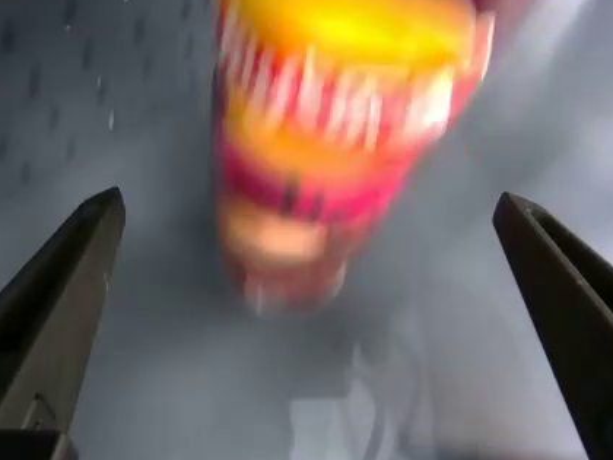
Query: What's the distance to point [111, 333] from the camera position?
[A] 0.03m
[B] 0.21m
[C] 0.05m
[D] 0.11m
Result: B
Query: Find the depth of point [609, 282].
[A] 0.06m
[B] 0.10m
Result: B
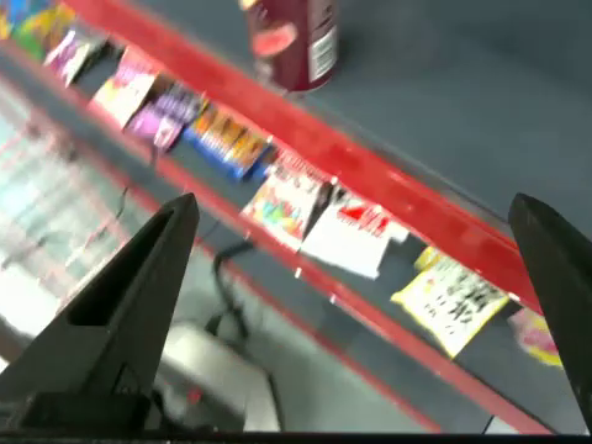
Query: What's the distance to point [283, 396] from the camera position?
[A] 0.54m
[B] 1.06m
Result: B
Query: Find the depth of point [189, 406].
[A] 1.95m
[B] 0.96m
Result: B
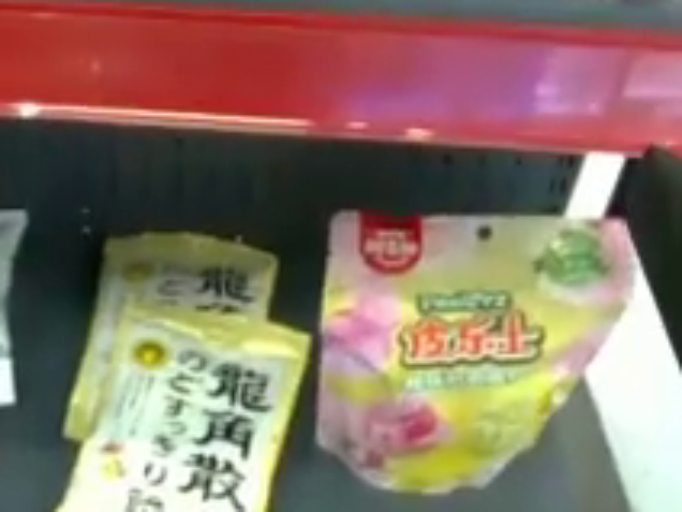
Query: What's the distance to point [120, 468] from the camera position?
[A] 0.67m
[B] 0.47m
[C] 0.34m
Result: A
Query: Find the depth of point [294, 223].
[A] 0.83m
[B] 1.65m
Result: A
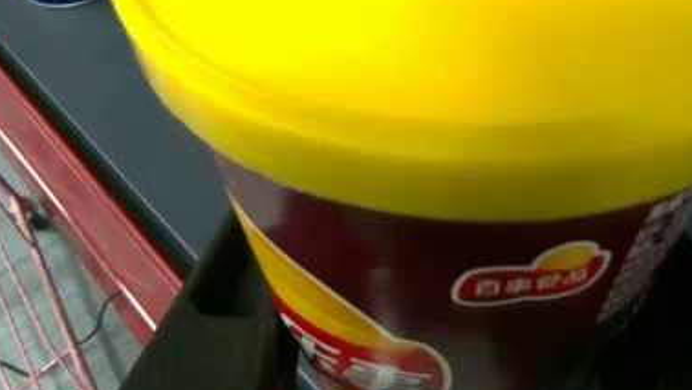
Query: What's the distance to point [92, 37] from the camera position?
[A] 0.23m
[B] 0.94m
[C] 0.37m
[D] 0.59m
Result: C
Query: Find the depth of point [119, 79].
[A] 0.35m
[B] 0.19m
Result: A
